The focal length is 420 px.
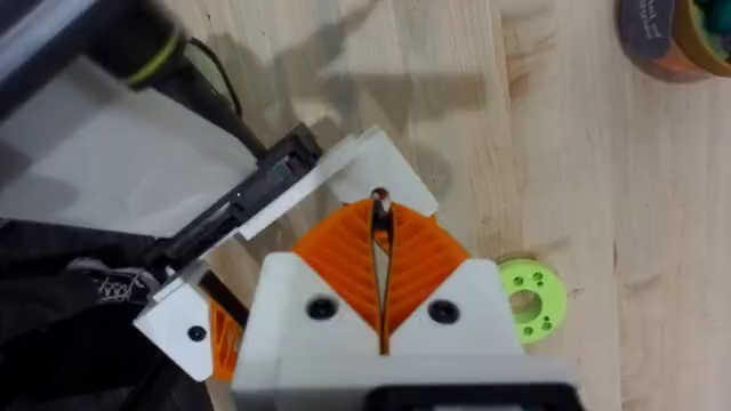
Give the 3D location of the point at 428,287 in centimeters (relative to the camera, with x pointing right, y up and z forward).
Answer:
(2.1, -3.2, 15.2)

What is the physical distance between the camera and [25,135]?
0.106 m

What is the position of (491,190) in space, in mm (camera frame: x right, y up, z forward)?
(116, 9, 401)

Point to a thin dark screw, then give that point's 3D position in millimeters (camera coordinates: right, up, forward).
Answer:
(379,206), at (4, -3, 185)

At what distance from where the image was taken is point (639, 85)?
0.378 metres

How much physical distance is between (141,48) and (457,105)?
1.054 ft

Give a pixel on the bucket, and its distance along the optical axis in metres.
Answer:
[674,35], 0.297 metres

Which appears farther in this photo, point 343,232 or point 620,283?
point 620,283

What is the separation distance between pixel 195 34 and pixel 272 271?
294 millimetres

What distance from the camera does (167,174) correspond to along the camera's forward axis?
0.512 ft

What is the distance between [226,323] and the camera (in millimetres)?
236

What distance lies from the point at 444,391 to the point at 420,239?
0.257 feet

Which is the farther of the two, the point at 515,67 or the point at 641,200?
the point at 641,200

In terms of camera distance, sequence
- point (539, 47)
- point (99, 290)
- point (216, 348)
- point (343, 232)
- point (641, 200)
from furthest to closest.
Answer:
point (99, 290)
point (641, 200)
point (539, 47)
point (216, 348)
point (343, 232)

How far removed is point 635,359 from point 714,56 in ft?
1.067

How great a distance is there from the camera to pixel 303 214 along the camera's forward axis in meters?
0.401

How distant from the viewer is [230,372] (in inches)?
9.59

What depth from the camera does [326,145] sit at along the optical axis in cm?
38.6

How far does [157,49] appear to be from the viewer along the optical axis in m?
0.092
